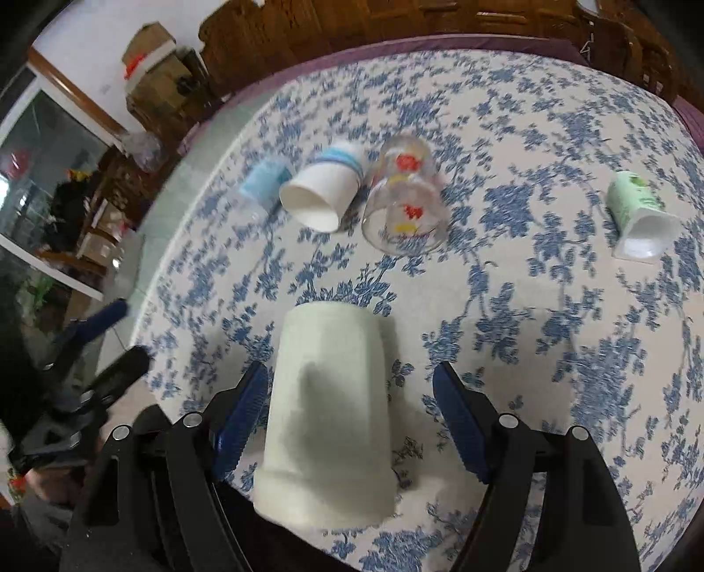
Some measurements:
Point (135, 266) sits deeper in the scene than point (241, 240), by 17.3 centimeters.
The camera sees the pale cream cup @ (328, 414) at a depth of 13.3 centimeters.
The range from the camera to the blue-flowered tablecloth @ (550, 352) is 15.4 centimeters.
